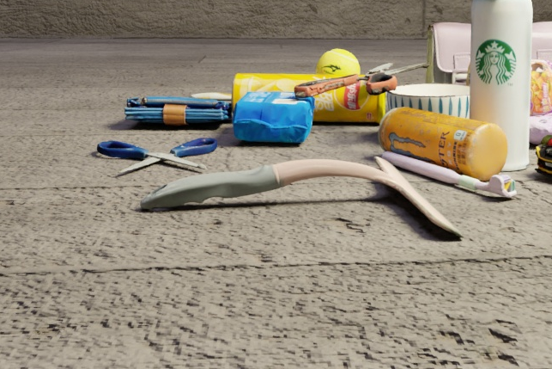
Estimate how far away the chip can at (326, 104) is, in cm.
111.0
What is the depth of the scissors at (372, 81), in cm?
102.6
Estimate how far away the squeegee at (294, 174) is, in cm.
68.8
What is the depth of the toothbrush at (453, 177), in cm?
78.2
